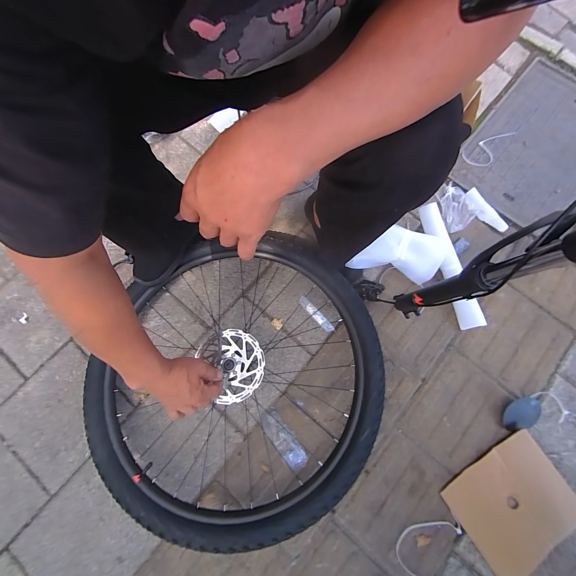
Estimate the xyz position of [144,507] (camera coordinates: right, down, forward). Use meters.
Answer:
(-0.280, 0.430, 0.524)

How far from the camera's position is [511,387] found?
660 mm

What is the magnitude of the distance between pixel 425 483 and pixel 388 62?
2.576ft

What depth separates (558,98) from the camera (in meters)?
0.90

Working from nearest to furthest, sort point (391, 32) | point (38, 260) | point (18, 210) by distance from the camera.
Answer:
point (391, 32)
point (18, 210)
point (38, 260)

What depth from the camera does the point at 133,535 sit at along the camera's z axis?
58.4 centimetres

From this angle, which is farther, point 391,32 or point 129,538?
point 129,538

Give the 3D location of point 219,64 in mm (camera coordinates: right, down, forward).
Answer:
(-66, -216, 258)

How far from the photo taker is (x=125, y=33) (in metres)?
0.18

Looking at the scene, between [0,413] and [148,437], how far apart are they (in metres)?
0.37

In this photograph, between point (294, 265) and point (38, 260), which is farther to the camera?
point (294, 265)

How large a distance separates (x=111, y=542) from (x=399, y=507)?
63.8 cm

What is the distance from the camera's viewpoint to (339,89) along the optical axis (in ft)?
0.68

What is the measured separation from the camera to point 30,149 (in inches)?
7.68

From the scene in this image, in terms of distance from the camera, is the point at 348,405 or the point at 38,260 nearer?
the point at 38,260

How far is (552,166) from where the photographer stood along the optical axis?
32.60 inches

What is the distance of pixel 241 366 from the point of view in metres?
0.59

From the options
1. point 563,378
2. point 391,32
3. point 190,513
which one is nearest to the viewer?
point 391,32

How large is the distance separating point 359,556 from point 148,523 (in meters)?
0.45

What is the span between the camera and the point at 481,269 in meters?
0.40

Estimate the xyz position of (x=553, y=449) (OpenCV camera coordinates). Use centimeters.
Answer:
(62.0, 37.7, 62.5)

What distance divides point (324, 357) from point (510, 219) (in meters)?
0.69

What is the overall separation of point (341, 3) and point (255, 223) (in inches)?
8.92
